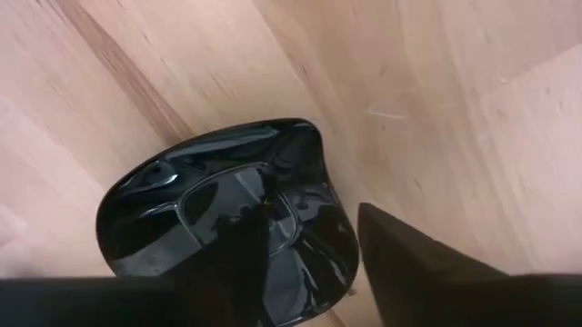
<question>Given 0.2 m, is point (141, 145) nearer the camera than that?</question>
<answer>Yep.</answer>
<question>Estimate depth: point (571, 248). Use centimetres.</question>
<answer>Approximately 12.2 cm.</answer>
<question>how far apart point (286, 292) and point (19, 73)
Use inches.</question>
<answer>Approximately 4.8 in.</answer>
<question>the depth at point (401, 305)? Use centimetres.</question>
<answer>Approximately 7.5 cm.</answer>
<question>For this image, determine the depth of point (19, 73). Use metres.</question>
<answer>Approximately 0.104 m.</answer>
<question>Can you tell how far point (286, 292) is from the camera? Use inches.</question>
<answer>Approximately 3.8 in.</answer>
